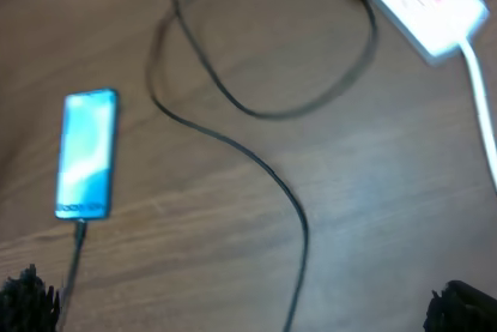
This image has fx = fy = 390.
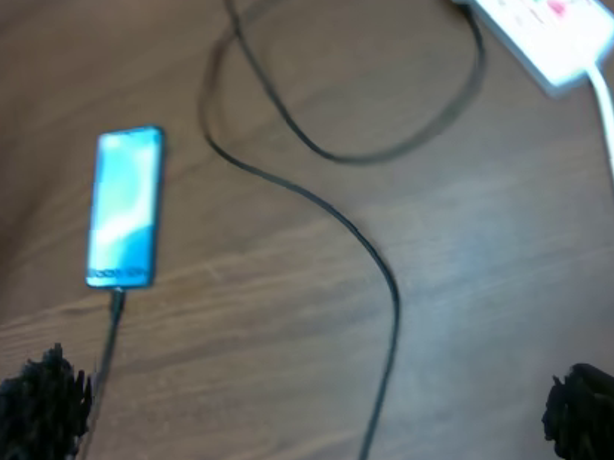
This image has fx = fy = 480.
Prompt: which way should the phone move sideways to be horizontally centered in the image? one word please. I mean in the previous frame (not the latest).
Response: right

